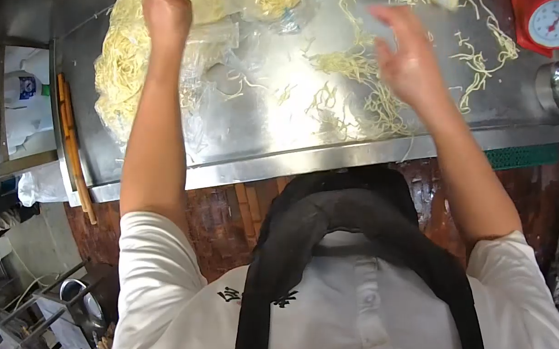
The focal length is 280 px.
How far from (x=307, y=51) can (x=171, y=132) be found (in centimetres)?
39.6

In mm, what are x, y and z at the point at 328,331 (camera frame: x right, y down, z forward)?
(37, 124, 195)

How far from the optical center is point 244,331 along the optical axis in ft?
0.661

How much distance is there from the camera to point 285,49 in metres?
0.617

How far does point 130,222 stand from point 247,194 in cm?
125.9

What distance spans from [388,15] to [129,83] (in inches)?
23.55

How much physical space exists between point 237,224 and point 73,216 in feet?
4.609

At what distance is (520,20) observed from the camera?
1.591 ft

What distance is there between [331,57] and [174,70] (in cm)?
37.9

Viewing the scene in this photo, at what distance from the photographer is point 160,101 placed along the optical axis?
358 millimetres

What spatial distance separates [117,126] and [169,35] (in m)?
0.432

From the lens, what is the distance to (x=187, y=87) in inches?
23.41

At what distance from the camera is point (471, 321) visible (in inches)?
6.59

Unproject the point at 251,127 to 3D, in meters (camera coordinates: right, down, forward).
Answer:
(-0.068, -0.113, 0.674)

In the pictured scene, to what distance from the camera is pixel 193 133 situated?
2.040 feet

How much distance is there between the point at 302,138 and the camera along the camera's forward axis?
650 millimetres

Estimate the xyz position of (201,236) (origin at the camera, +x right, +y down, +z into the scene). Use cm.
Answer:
(-46.7, 36.8, 161.8)

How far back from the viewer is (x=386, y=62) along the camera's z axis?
0.298 meters
